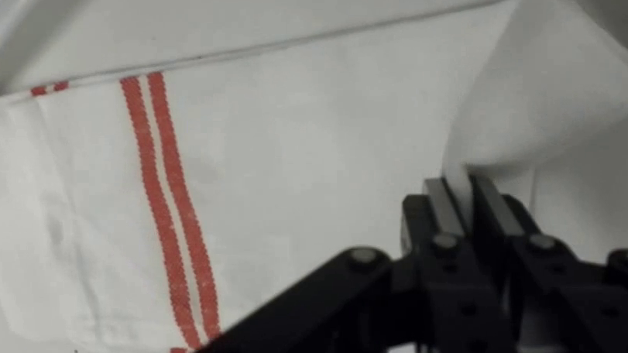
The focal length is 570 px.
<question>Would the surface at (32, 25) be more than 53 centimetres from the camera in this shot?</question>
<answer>No</answer>
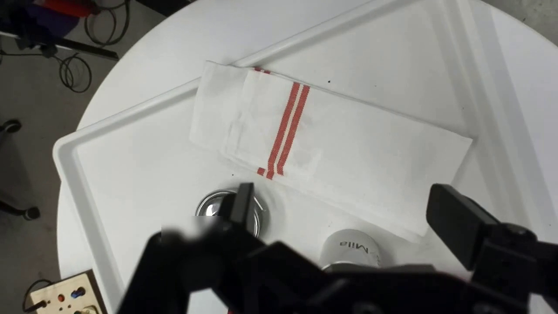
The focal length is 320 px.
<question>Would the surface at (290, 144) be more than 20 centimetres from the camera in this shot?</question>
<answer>Yes</answer>
